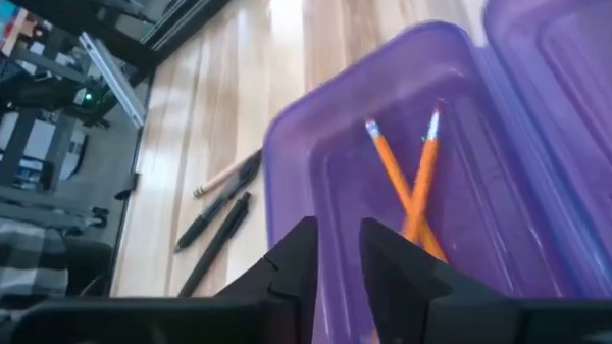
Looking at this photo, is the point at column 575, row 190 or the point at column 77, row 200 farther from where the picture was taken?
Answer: point at column 77, row 200
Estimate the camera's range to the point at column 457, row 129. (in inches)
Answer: 7.2
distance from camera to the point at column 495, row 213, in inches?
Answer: 6.2
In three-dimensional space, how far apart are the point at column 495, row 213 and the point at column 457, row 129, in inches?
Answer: 2.0
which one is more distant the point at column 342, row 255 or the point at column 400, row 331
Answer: point at column 342, row 255
